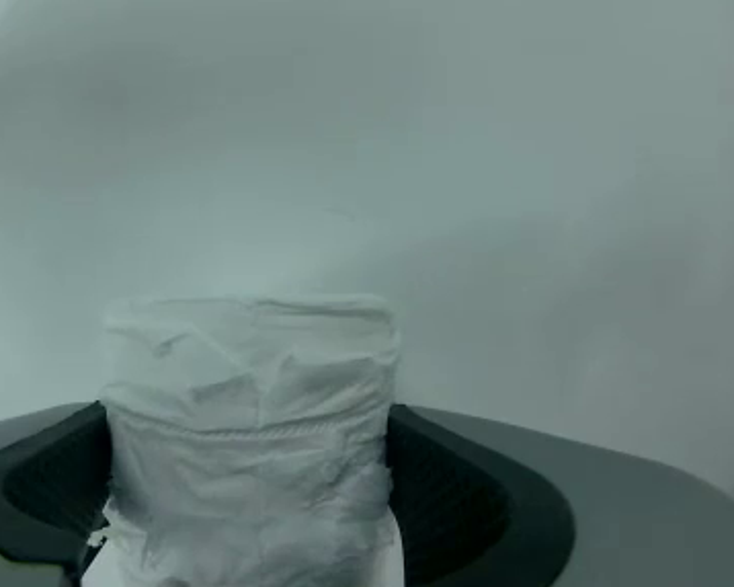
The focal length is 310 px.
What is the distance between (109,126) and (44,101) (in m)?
0.067

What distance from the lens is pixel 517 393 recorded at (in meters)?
0.187

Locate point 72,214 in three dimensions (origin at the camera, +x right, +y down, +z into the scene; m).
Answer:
(-0.175, -0.045, 0.126)

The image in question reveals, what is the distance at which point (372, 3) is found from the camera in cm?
12.5

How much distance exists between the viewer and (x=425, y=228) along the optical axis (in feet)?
0.515

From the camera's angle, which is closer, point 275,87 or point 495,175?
point 275,87

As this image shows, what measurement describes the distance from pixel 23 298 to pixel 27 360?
0.175 ft

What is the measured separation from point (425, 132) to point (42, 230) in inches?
9.57

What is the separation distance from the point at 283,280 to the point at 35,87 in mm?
221

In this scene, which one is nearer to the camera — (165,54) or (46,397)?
(165,54)

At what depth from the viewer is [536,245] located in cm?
16.7

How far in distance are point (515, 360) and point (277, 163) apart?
168 millimetres

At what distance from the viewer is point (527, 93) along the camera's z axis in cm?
14.8

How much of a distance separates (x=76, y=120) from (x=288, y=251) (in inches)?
6.25

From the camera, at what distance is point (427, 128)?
145 millimetres

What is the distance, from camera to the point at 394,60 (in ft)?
0.443

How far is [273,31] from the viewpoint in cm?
12.2

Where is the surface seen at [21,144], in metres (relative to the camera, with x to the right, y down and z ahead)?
(-0.225, -0.098, 0.105)

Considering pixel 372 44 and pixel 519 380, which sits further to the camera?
pixel 519 380

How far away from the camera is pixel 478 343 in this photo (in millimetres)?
176

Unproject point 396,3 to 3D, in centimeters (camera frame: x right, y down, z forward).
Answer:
(2.8, -14.7, 12.7)
